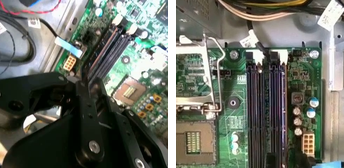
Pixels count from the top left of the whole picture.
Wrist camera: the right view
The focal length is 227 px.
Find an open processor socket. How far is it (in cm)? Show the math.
Pixel: (194, 142)
Endpoints: (193, 121), (193, 163)
Apparent size = 163 - 121 = 42 px
Actual size ~ 4.0 cm
Depth = focal length * actual size / apparent size = 227 * 4.0 / 42 = 21.6 cm
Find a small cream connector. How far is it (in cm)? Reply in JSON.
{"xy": [308, 144], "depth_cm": 19.9}
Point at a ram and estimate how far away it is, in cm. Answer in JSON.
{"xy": [277, 123], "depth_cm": 20.3}
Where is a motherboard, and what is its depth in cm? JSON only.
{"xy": [231, 123], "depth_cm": 20.9}
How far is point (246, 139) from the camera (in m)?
0.210
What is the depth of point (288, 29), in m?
0.213
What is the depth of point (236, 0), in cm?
19.1
